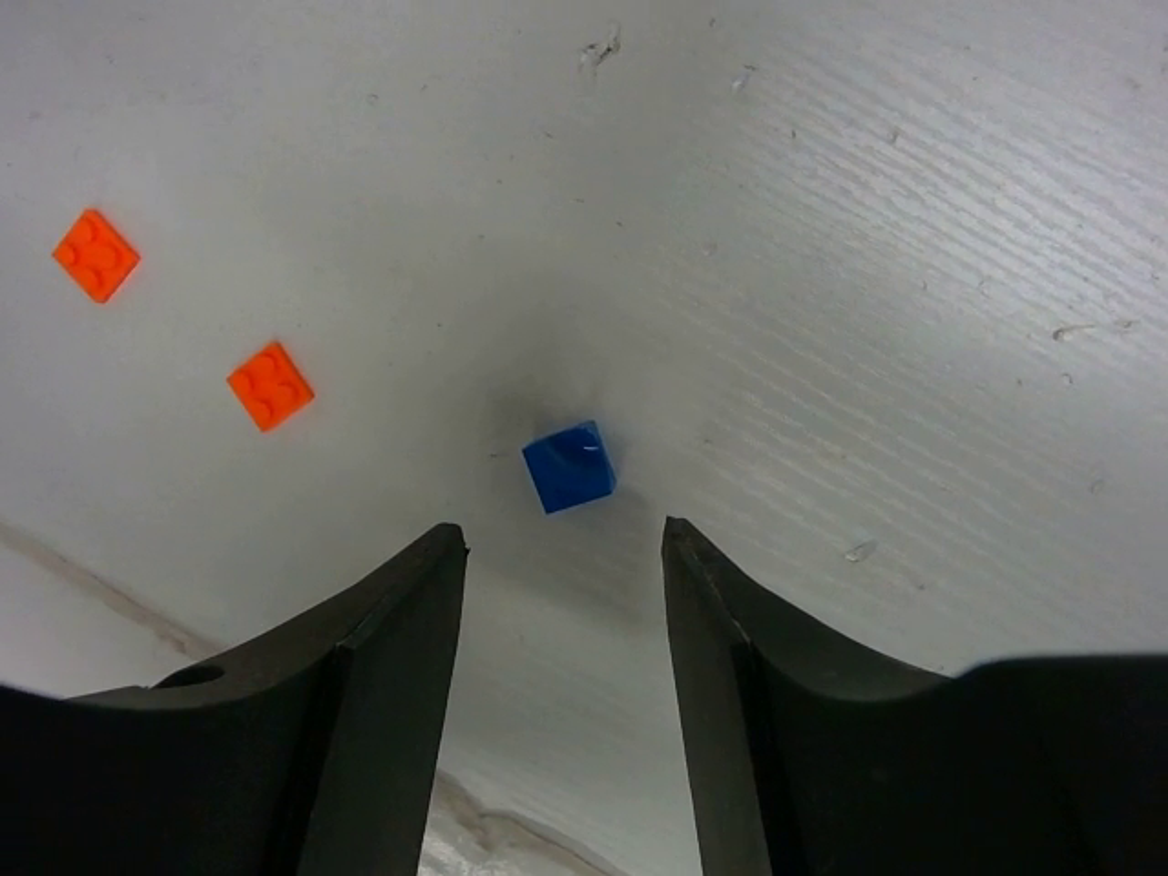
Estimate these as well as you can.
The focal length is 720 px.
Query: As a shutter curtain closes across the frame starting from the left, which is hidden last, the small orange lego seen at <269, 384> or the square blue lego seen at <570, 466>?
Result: the square blue lego
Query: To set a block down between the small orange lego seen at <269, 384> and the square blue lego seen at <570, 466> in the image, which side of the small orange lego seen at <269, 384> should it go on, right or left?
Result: right
